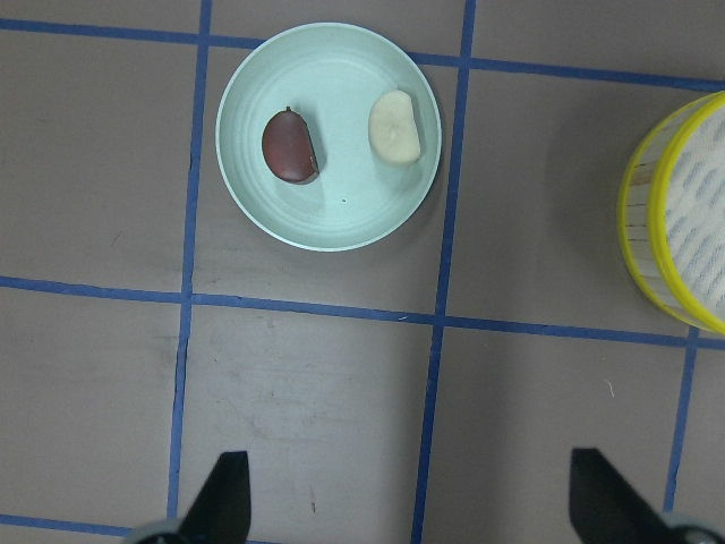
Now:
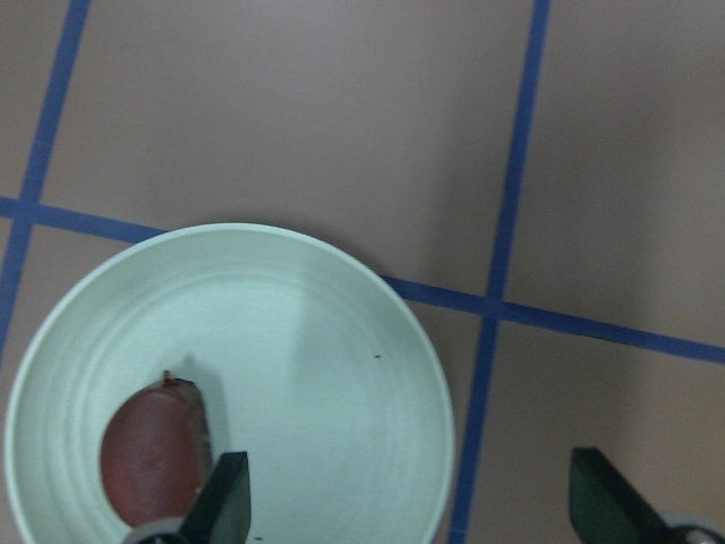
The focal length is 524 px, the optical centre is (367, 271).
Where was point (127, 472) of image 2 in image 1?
[277, 149]
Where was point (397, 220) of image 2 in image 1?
[404, 18]
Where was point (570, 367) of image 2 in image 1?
[515, 95]
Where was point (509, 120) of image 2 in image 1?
out of view
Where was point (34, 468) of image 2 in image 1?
[230, 164]
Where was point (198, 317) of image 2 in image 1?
[300, 85]
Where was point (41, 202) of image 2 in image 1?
[210, 33]
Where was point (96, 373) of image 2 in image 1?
[252, 119]
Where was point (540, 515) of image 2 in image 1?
[502, 182]
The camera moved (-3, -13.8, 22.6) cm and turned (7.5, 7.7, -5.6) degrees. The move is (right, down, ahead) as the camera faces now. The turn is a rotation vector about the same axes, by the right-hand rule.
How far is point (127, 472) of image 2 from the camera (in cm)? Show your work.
Match in image 1: (277, 149)
Lens distortion: small
With the camera's turn undone = (277, 149) rotated by (-7.5, -7.7, 5.6) degrees = (215, 205)
Shift in y = 205 − 472 = -267 px
Pixels from centre = 205 − 271 = -66 px
Depth = (focal length × move down − pixels from centre × move ahead) / shift = (524 × (-13.8) − (-66) × 22.6) / (-267) = (-7231.2 − (-1491.6)) / (-267) = -5739.6 / (-267) = 21.5 cm
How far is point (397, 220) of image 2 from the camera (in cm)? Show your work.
Match in image 1: (404, 18)
Lens distortion: small
With the camera's turn undone = (404, 18) rotated by (-7.5, -7.7, 5.6) degrees = (353, 100)
Shift in y = 100 − 220 = -120 px
Pixels from centre = 100 − 271 = -171 px
Depth = (focal length × move down − pixels from centre × move ahead) / shift = (524 × (-13.8) − (-171) × 22.6) / (-120) = (-7231.2 − (-3864.6)) / (-120) = -3366.6 / (-120) = 28.1 cm
